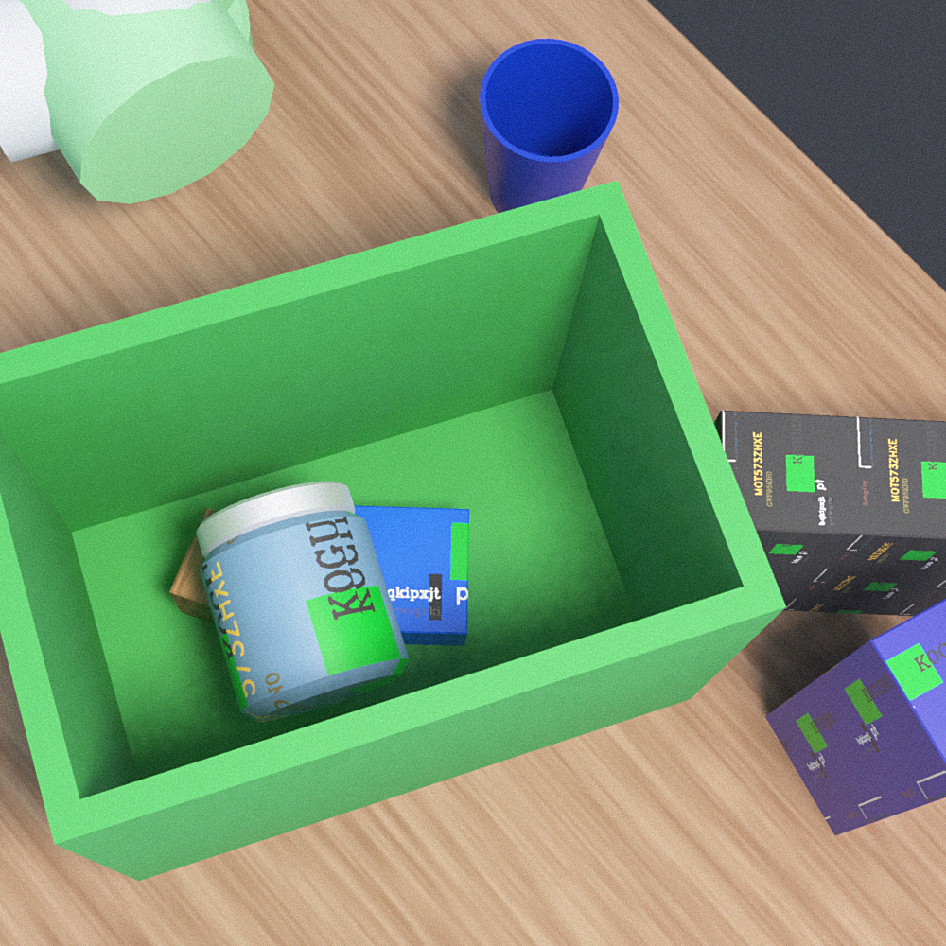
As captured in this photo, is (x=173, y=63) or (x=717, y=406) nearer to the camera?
(x=173, y=63)

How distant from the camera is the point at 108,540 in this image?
34.52 inches

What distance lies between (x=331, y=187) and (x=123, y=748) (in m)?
0.344

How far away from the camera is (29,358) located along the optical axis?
676 millimetres

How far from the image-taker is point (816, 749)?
812mm

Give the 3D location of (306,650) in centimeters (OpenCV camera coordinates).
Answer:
(-7.5, 8.0, 73.8)

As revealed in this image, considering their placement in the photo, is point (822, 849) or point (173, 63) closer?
point (173, 63)

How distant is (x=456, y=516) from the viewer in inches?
33.76

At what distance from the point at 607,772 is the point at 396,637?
15.9 cm

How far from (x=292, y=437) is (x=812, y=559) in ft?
0.890

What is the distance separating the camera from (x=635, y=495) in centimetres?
79.7

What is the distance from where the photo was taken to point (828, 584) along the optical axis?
82.7cm

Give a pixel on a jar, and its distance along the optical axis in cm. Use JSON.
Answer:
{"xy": [299, 601], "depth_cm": 74.3}

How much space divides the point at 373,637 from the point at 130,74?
28.4 centimetres

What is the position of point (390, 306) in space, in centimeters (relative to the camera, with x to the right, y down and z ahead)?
(-3.7, -7.4, 72.9)

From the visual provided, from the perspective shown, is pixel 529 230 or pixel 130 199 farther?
pixel 130 199

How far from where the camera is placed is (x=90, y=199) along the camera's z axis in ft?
3.084

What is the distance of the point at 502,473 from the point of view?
0.899m
